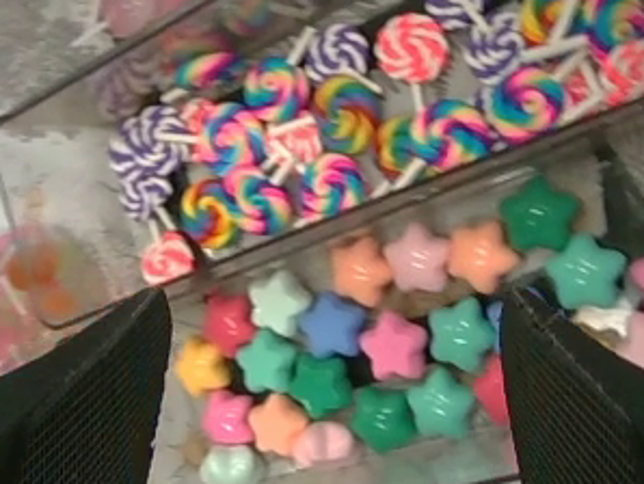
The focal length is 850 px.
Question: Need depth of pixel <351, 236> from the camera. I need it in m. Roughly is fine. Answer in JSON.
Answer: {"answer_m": 0.29}

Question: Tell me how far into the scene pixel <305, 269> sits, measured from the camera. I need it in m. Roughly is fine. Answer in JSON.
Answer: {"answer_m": 0.31}

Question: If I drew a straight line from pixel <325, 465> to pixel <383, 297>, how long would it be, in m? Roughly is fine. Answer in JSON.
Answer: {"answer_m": 0.06}

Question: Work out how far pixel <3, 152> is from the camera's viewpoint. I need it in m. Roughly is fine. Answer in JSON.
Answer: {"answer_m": 0.33}

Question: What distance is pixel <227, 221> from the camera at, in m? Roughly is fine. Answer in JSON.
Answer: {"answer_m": 0.32}

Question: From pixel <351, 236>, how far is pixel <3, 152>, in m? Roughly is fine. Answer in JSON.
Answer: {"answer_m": 0.14}

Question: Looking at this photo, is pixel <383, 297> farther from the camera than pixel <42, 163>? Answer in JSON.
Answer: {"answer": false}

